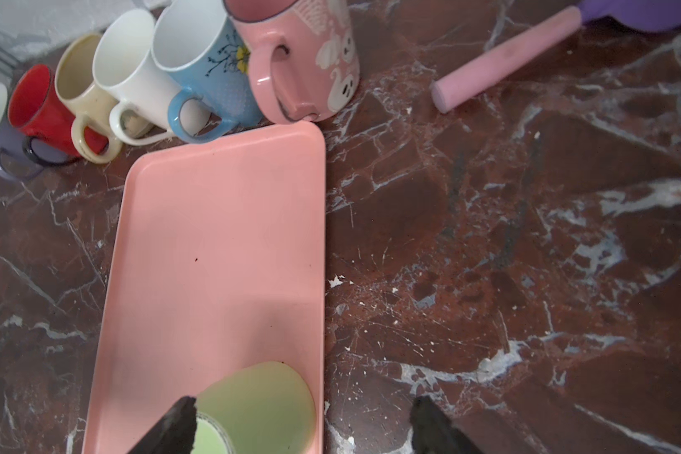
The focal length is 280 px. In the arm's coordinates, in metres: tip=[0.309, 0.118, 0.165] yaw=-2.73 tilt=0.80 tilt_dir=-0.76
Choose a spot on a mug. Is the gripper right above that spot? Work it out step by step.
Mug: pixel (256, 413)
Going straight down, the gripper lands at: (367, 360)
Error right in the image ≈ -0.059 m
Error up in the image ≈ -0.025 m
Image right, in the arm's axes = (cos(yaw), sin(yaw)) = (cos(-2.73), sin(-2.73)) = (-0.916, -0.400)
Image up, in the arm's axes = (-sin(yaw), cos(yaw)) = (0.400, -0.916)
Move = error right × image right + error up × image up = -0.059 × (-0.916, -0.400) + (-0.025) × (0.400, -0.916) = (0.044, 0.046) m
New position = tip + move = (0.309, 0.118) + (0.044, 0.046) = (0.353, 0.164) m
Length of the move = √(0.044² + 0.046²) = 0.064 m
Lined up (within 0.02 m)? 0.064 ≥ 0.02, so no
